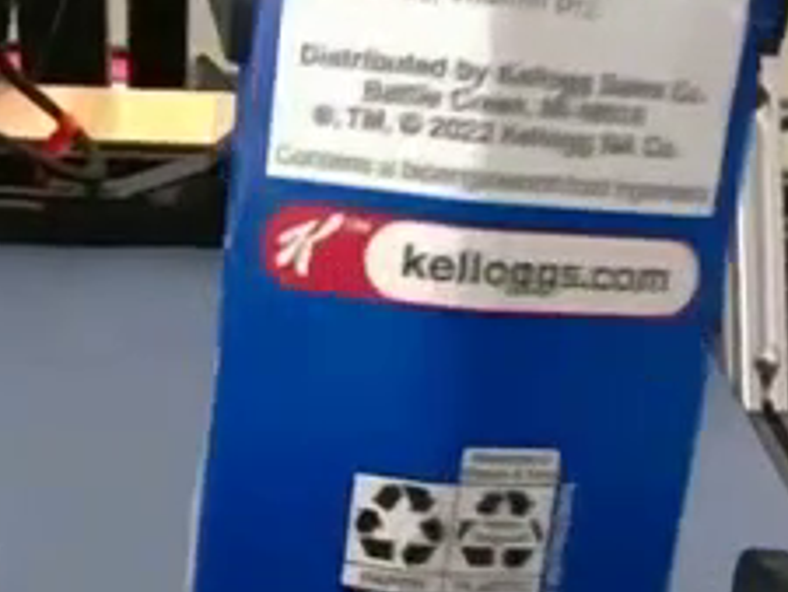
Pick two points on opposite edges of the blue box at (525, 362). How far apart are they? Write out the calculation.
True span ≈ 4.0 cm
Opposite edges: (223, 323), (702, 386)
Apparent span = √((702 − 223)² + (386 − 323)²) = 483 px
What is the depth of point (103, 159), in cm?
54.7
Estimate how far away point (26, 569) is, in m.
0.371
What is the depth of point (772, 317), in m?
0.468
